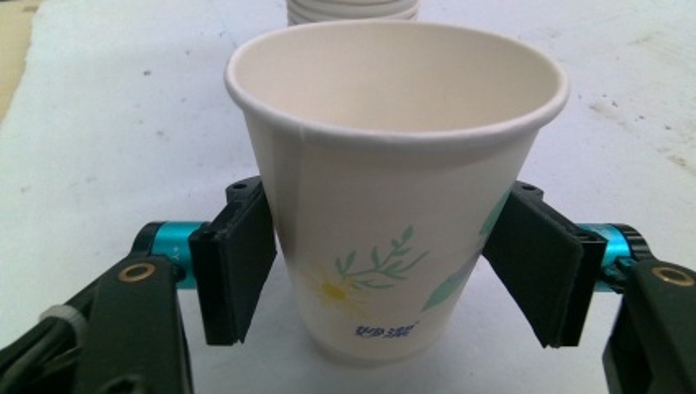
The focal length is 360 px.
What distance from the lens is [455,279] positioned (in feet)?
0.275

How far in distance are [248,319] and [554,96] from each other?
7.9 cm

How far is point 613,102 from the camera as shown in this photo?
223 millimetres

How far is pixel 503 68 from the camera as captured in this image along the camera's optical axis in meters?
0.086

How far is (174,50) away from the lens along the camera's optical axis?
0.249m

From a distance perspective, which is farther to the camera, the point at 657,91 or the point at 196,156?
the point at 657,91

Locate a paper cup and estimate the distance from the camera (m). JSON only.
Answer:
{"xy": [394, 183], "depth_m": 0.060}

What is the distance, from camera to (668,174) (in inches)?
7.09

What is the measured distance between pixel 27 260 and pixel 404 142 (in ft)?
0.523

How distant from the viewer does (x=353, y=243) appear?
70 millimetres

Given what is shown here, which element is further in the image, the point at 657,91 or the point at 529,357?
the point at 657,91

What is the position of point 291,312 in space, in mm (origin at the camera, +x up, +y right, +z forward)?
(-42, -20, 128)

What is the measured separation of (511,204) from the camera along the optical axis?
0.287ft

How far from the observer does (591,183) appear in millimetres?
175

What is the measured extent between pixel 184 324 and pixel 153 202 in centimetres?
6.5

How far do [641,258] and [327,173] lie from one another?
63 mm

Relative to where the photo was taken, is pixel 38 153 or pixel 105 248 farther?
pixel 38 153

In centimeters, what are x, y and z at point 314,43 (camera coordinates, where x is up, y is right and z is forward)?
(4.1, -0.9, 9.4)
